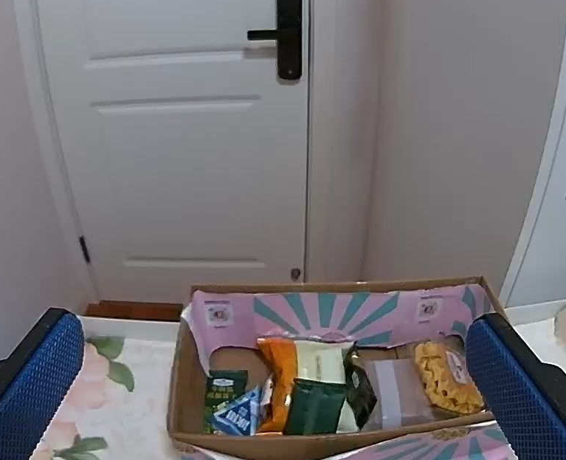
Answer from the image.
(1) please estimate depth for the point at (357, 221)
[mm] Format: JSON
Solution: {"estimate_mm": 1417}
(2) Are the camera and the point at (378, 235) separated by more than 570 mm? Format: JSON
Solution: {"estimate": true}
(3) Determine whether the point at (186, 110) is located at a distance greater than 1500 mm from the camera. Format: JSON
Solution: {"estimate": false}
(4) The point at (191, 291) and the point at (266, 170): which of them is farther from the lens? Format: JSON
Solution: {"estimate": "point at (266, 170)"}
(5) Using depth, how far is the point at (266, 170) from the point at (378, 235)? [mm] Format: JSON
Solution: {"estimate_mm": 372}
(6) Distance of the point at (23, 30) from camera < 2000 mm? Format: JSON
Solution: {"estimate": true}
